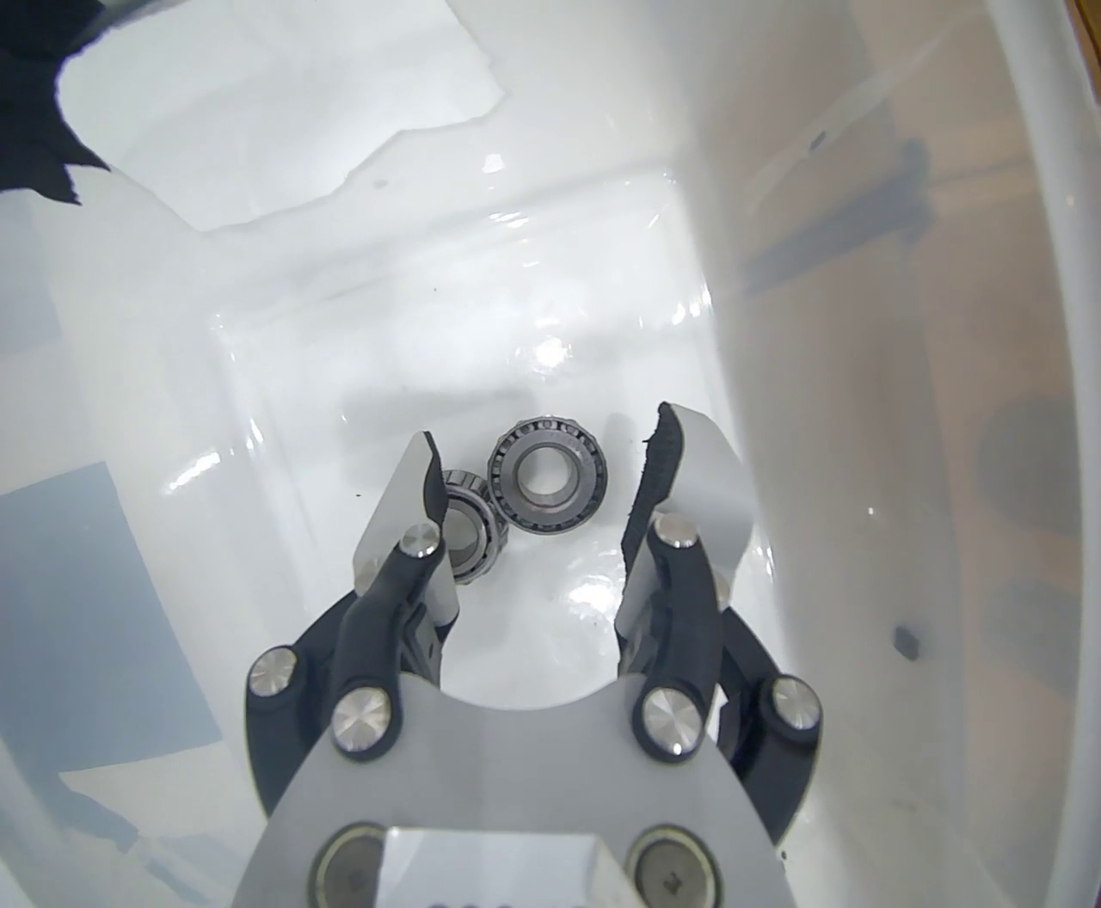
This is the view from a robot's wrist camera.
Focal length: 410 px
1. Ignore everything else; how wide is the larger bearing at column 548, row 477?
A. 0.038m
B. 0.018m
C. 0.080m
A
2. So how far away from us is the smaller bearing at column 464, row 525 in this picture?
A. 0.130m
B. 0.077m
A
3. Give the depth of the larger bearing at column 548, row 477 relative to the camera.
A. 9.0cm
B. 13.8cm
B
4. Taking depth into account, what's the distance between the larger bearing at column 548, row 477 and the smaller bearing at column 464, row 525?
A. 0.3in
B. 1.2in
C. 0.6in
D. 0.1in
B
